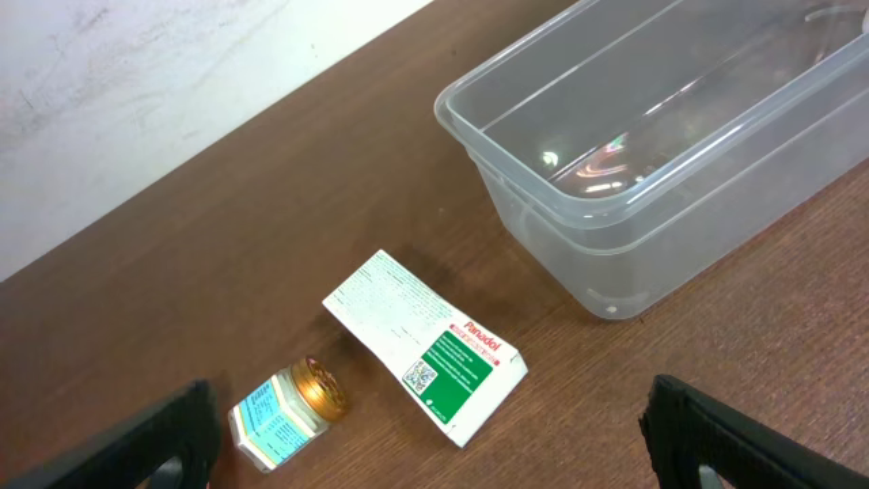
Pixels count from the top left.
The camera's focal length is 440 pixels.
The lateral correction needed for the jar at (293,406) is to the left.
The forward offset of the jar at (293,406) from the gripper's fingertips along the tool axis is 94 millimetres.
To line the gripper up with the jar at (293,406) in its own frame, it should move 72 millimetres to the left and 100 millimetres down.
